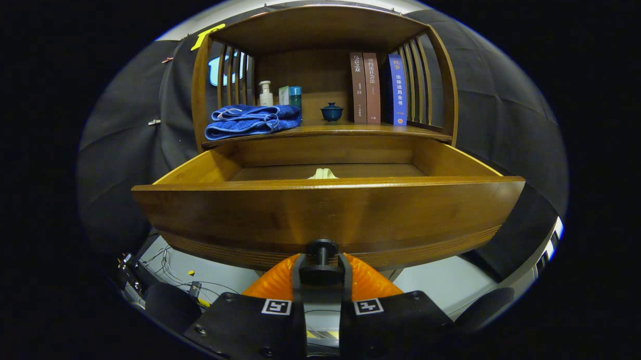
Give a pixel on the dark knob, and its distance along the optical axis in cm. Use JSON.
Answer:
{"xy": [322, 250], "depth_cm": 12.1}

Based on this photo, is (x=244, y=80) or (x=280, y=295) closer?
(x=280, y=295)

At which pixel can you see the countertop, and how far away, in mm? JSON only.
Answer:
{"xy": [346, 130], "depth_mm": 274}

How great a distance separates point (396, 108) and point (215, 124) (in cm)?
44.2

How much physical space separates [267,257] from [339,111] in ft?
1.537

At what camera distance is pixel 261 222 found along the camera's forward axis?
0.398 feet

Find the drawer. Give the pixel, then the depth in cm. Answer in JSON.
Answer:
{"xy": [328, 212], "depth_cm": 11.6}

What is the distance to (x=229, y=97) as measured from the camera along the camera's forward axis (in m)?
0.370

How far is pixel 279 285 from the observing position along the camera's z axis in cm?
8.1

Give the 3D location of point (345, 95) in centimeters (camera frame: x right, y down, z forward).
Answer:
(8.9, -35.2, 53.8)

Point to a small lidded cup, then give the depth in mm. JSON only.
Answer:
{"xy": [331, 112], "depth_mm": 463}

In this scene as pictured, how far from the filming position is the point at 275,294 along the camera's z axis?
0.071m

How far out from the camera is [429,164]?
0.325 metres

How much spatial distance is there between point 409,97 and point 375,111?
145 millimetres

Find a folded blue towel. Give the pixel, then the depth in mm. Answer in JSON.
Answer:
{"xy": [252, 120], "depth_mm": 279}

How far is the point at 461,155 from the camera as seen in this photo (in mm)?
217

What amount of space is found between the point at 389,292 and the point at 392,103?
48.0cm

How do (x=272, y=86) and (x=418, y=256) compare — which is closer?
(x=418, y=256)

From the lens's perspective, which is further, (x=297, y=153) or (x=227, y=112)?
(x=297, y=153)

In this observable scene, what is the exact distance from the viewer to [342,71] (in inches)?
19.39

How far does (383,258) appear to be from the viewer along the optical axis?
0.433ft

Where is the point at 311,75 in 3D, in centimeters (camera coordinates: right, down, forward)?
(-3.4, -43.8, 50.9)
